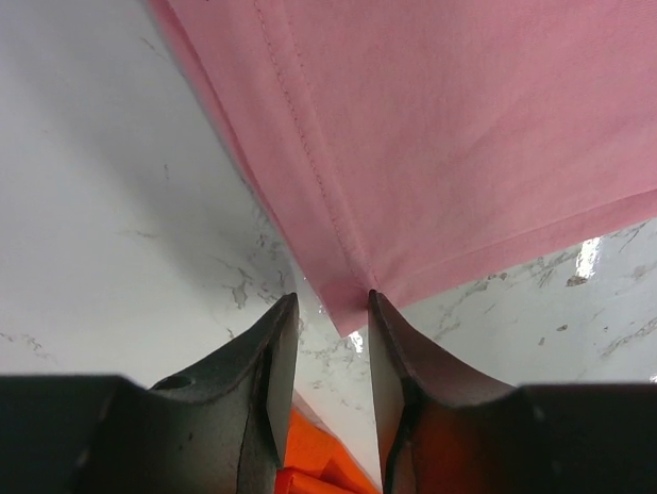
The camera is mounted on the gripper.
Q1. Can you tell how far the surface at <400, 99> is from the camera in cm?
A1. 11.5

Q2. What's the depth of the surface at <222, 273> in this frame in cm?
A2. 14.3

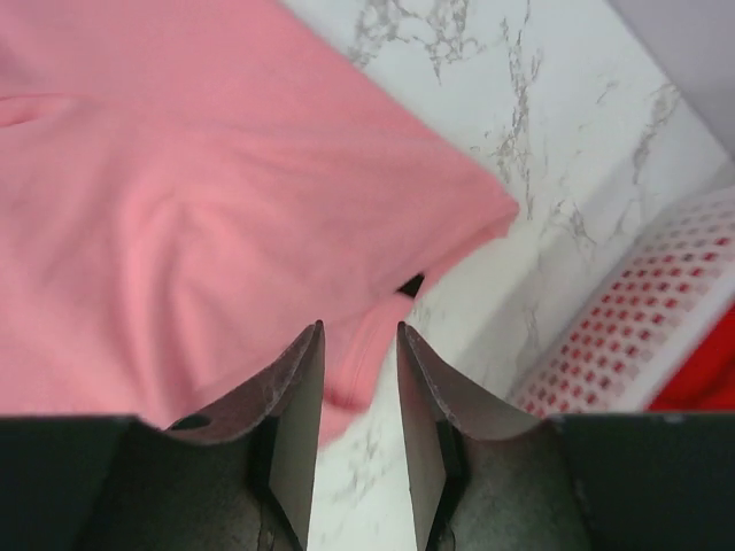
Q3. Can you tell how far the surface at <701, 46> is from the camera in cm?
A3. 25.9

Q4. What's the depth of the surface at <53, 66> in this frame in cm?
A4. 21.2

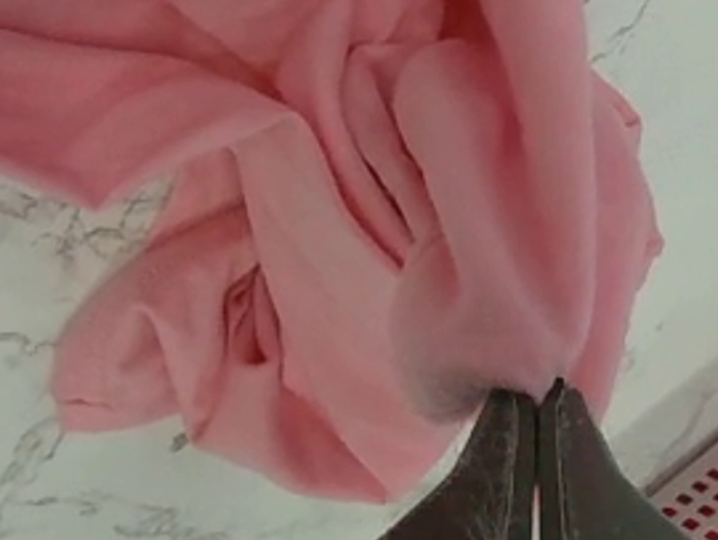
Q5. Can you tell how far the surface at <347, 208> is from the camera in cm?
A5. 24.2

Q6. What's the depth of the surface at <695, 283> in this frame in cm?
A6. 43.0

